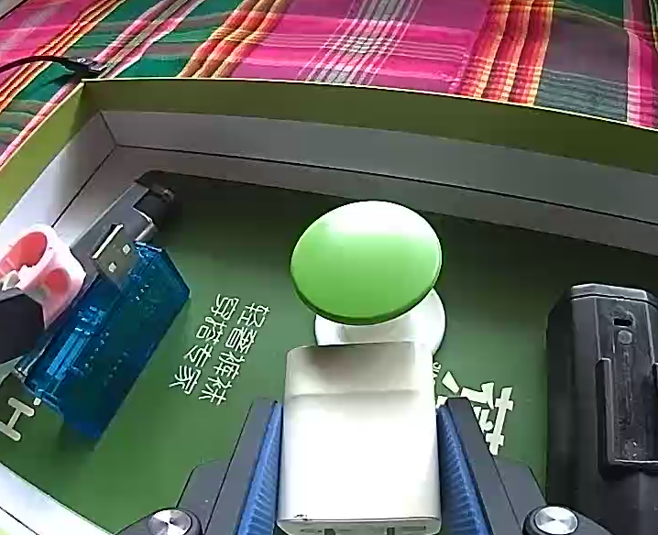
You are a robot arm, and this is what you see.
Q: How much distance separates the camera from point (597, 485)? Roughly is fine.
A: About 9 centimetres
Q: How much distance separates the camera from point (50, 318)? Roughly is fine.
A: About 14 centimetres
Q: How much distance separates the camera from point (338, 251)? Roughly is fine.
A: About 13 centimetres
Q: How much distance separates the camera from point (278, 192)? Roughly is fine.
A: About 19 centimetres
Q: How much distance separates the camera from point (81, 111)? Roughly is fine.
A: About 20 centimetres
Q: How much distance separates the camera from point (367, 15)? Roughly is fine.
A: About 26 centimetres
